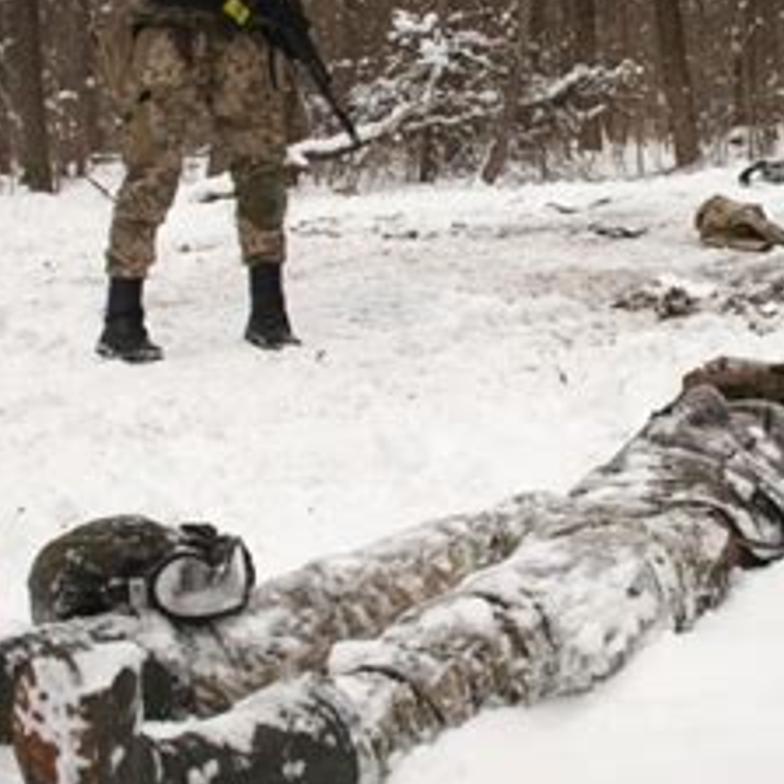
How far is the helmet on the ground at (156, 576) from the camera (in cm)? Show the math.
Opposite edges: (30, 569), (256, 570)
Physical span ≈ 34.5 cm
Span in the image = √((256 − 30)² + (570 − 569)²) = 226 px
Focal length ≈ 1320 px
Depth = focal length × physical span / span in the image = 1320 × 34.5 / 226 = 201.5 cm
